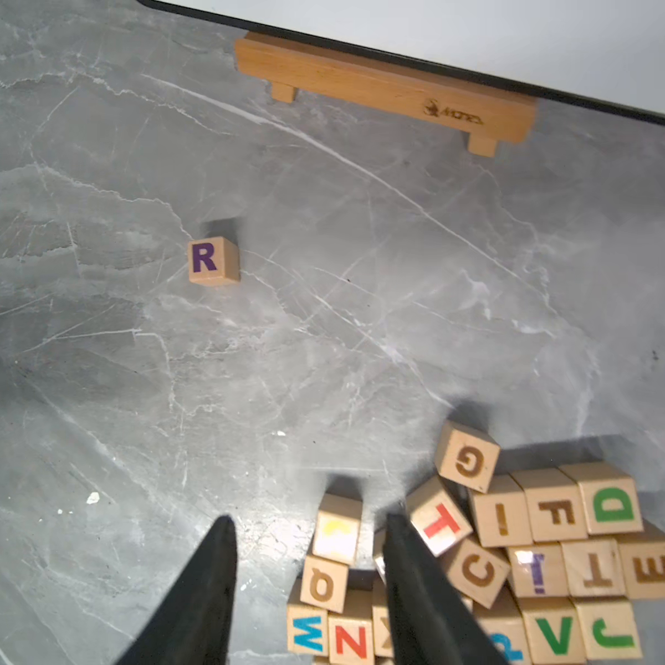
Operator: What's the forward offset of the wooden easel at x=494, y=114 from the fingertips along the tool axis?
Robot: 179 millimetres.
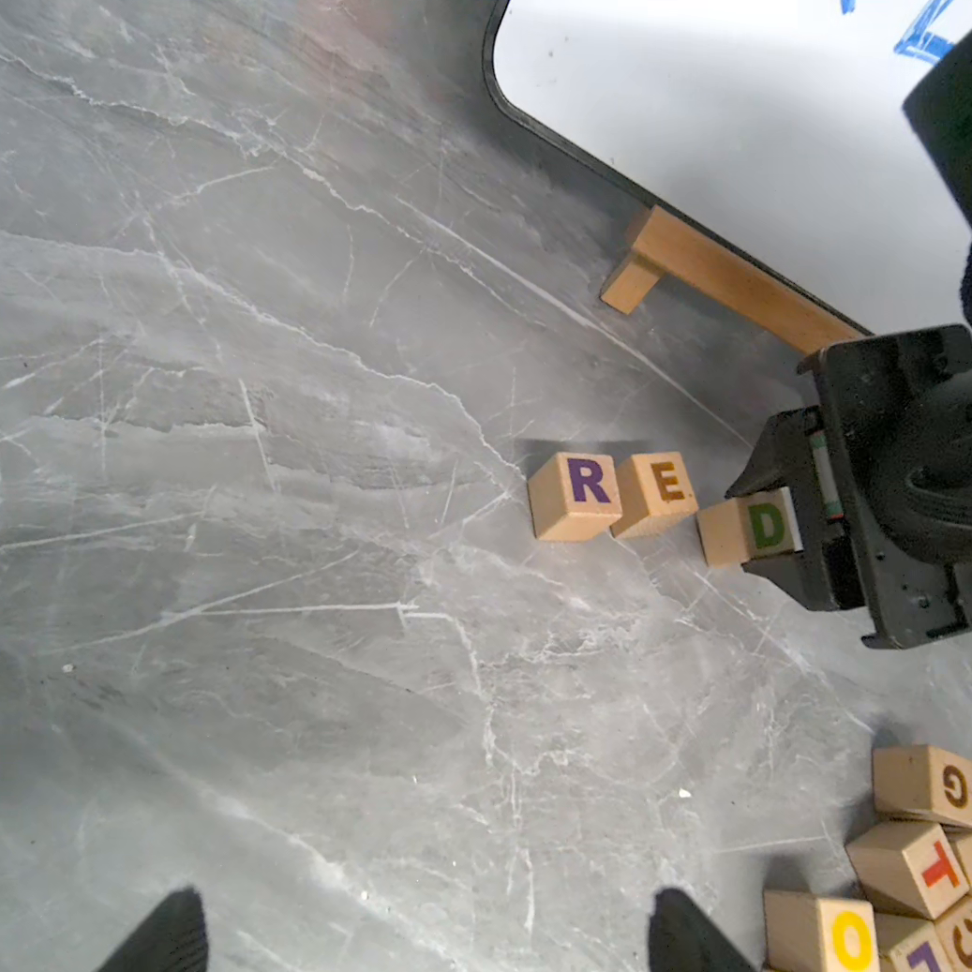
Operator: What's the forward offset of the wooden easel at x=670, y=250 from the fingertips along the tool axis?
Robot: 294 millimetres.
